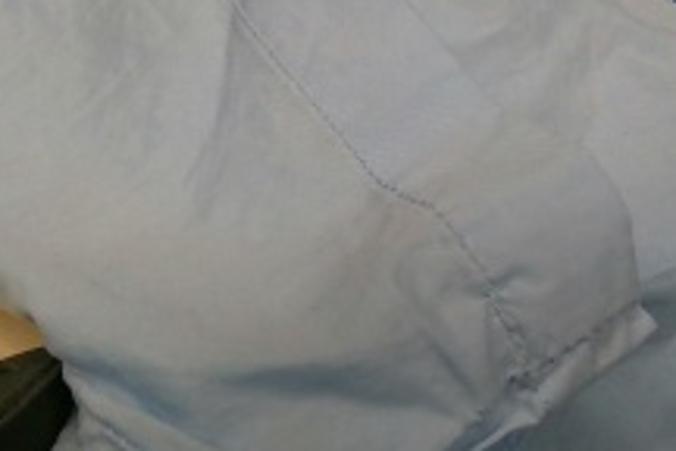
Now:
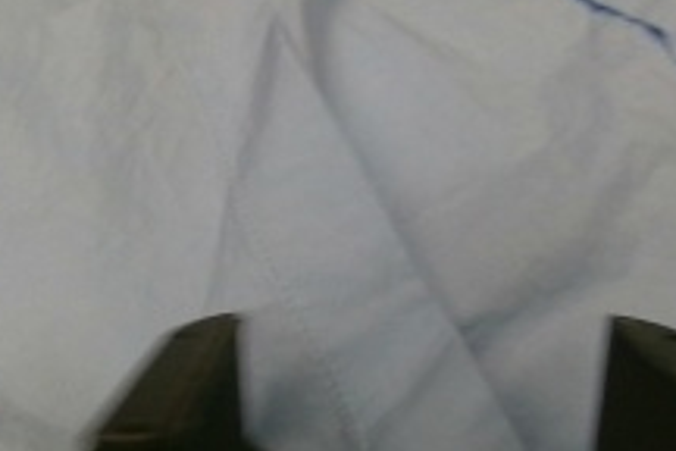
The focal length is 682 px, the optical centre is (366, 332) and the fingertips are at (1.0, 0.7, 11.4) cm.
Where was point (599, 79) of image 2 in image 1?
out of view
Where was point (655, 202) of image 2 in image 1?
[613, 77]
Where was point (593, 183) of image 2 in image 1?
[551, 55]
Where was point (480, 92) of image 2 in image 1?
out of view
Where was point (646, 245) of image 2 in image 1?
[602, 117]
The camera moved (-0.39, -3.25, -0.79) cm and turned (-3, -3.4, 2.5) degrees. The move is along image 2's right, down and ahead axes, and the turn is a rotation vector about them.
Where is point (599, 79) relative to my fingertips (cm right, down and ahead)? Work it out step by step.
Match in image 1: out of view, so can't triangulate
Depth ≈ 14.6 cm
Right of the camera = (x − centre x) × depth ÷ focal length = (599 − 366) × 14.6 ÷ 682 = 5.0 cm
Down from the camera = (y − centre y) × depth ÷ focal length = (79 − 332) × 14.6 ÷ 682 = -5.4 cm
From the fingertips = (right, down, depth) − fingertips = (5.0, -5.4, 14.6) − (1.0, 0.7, 11.4) = (4.0, -6.1, 3.2) cm
Would closing now pinch that exact spot? no
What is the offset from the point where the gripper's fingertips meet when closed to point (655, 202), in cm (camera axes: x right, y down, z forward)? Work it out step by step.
Match in image 1: (613, 77)
Lens distortion: small
Corrected for the turn = (613, 77) rotated by (3, 3.4, -2.5) degrees = (653, 17)
Disparity in y = 17 − 202 = -185 px
Pixels from centre = 17 − 332 = -315 px
Depth = (focal length × move down − pixels from centre × move ahead) ÷ disparity = (682 × (-3.25) − (-315) × (-0.79)) ÷ (-185) = (-2216.5 − 248.85) ÷ (-185) = -2465.35 ÷ (-185) = 13.3 cm
Right of the camera = (x − centre x) × depth ÷ focal length = (655 − 366) × 13.3 ÷ 682 = 5.6 cm
Down from the camera = (y − centre y) × depth ÷ focal length = (202 − 332) × 13.3 ÷ 682 = -2.5 cm
From the fingertips = (right, down, depth) − fingertips = (5.6, -2.5, 13.3) − (1.0, 0.7, 11.4) = (4.6, -3.2, 1.9) cm
Would closing now pinch that exact spot? no
